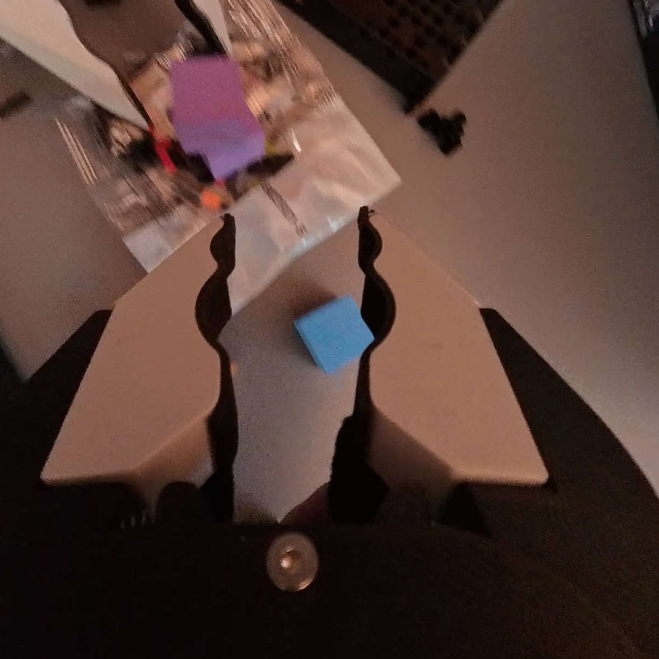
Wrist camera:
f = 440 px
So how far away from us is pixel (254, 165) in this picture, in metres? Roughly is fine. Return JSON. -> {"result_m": 0.20}
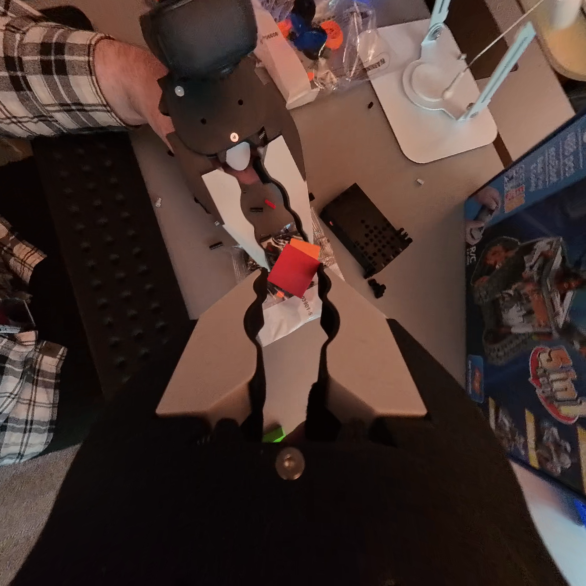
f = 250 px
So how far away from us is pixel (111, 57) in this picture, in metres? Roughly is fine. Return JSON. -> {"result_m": 0.20}
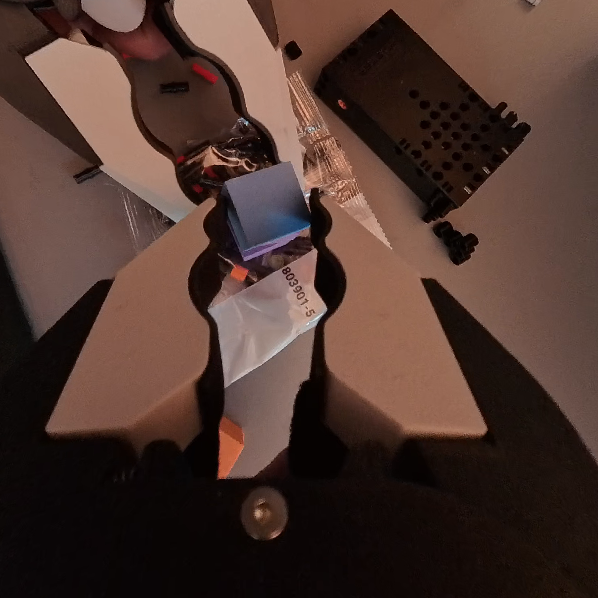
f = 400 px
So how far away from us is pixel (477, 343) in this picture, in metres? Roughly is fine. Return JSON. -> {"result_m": 0.08}
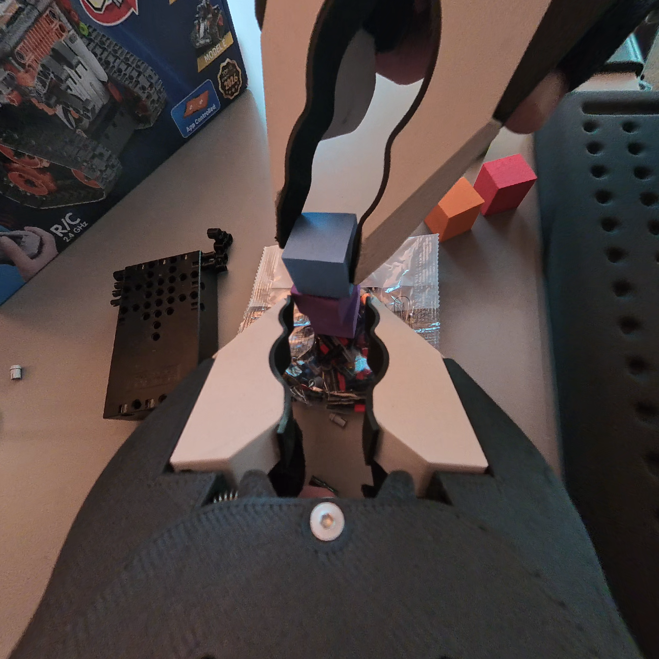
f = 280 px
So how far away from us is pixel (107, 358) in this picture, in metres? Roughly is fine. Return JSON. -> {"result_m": 0.20}
